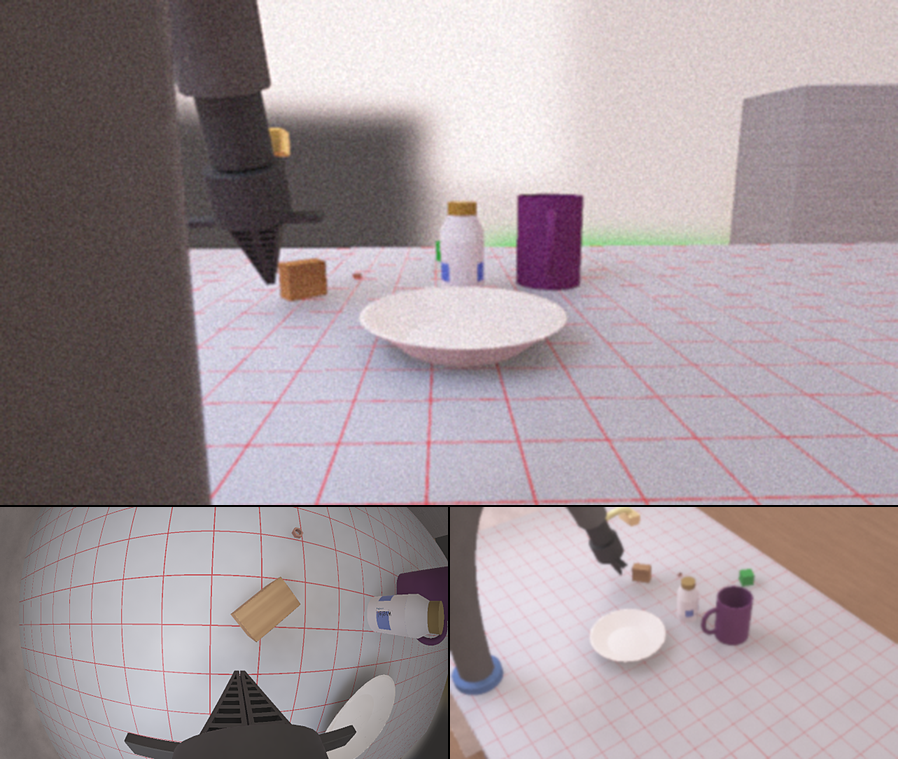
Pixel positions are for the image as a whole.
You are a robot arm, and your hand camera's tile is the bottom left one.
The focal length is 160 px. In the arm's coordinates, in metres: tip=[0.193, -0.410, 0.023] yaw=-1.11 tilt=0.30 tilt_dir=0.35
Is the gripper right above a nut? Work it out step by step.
Nut: pixel (299, 531)
Spot straight below the gripper: (236, 663)
Offset right in the image ≈ 0.061 m
Offset up in the image ≈ 0.125 m
Image right, in the arm's axes = (cos(yaw), sin(yaw)) = (cos(-1.11), sin(-1.11)) = (0.445, -0.896)
Image up, in the arm's axes = (-sin(yaw), cos(yaw)) = (0.896, 0.445)
Move = offset right × image right + offset up × image up = 0.061 × (0.445, -0.896) + 0.125 × (0.896, 0.445) = (0.139, 0.001) m
Target = tip + move = (0.193, -0.410) + (0.139, 0.001) = (0.332, -0.409) m
Distance to move = √(0.139² + 0.001²) = 0.139 m
Lined up (within 0.02 m)? 0.139 ≥ 0.02, so no
